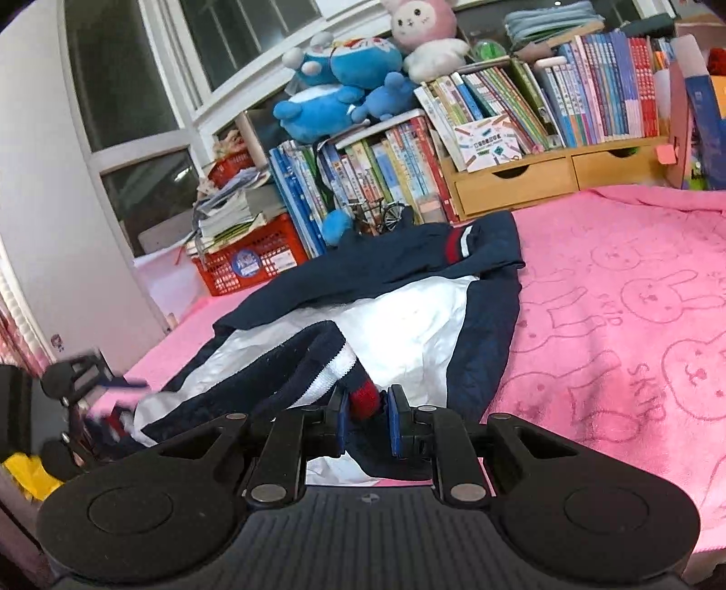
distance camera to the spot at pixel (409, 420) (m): 0.094
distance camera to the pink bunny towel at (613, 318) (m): 0.222
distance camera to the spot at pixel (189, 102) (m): 0.855
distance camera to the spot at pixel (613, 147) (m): 0.459
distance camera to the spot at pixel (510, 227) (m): 0.415
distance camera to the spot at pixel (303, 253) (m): 0.777
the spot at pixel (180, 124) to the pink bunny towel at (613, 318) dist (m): 1.227
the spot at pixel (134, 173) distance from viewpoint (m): 0.741
